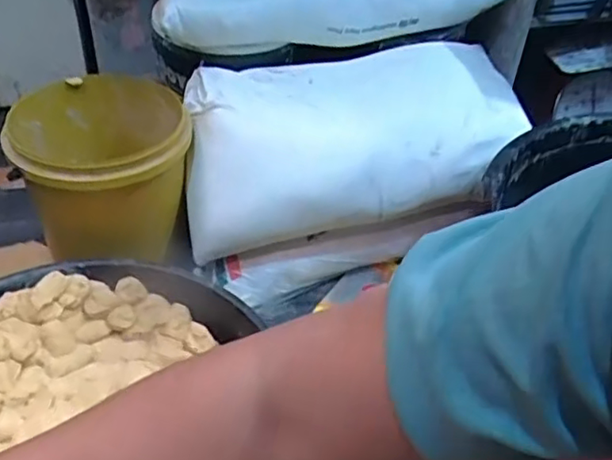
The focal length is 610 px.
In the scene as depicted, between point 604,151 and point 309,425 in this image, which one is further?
point 604,151

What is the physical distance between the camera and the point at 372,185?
975 mm

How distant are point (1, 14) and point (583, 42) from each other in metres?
1.305

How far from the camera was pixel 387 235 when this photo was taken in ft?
3.531

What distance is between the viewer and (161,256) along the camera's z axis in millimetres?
1088

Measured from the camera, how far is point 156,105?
1.107 meters

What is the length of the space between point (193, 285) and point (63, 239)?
1.020ft

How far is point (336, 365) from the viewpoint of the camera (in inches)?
12.26

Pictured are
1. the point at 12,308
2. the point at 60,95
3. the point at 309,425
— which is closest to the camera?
the point at 309,425

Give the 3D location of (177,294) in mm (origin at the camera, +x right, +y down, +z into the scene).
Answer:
(-203, 102, 958)

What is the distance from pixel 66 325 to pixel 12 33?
940 millimetres

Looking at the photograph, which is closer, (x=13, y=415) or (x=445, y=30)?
(x=13, y=415)

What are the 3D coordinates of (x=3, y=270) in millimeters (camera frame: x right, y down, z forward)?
(-579, 77, 1160)

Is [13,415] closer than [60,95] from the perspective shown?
Yes

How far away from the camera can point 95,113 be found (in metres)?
1.126

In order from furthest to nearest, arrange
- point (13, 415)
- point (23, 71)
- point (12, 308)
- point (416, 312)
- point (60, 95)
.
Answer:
point (23, 71) → point (60, 95) → point (12, 308) → point (13, 415) → point (416, 312)

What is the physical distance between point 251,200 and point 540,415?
78.9 centimetres

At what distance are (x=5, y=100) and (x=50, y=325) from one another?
94.1cm

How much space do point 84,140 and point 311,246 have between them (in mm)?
484

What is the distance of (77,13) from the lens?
1.528 metres

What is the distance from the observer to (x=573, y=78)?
3.817 ft

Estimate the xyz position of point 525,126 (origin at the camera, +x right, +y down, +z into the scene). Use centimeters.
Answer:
(36.3, -17.1, 100.1)

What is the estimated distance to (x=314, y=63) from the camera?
3.710 ft
